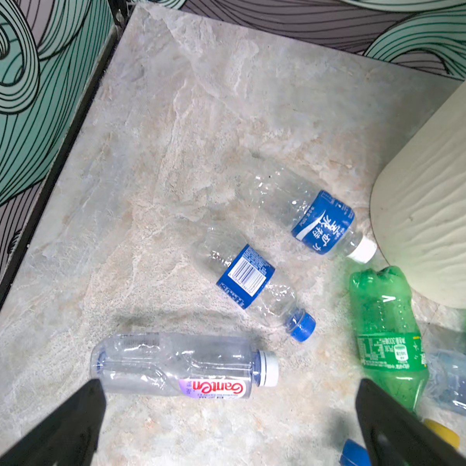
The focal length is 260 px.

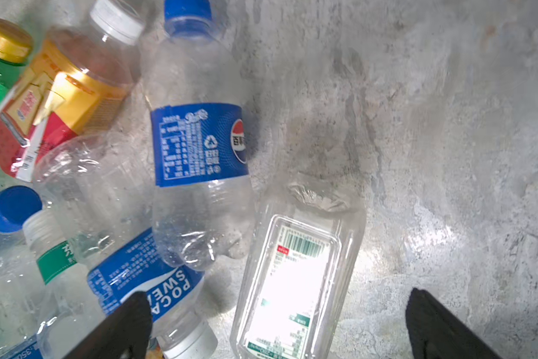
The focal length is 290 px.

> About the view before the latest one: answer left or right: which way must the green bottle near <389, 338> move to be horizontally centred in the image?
left
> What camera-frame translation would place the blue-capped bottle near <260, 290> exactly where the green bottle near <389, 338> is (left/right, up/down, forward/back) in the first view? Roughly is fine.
131 millimetres to the right, 45 millimetres down and 5 millimetres back
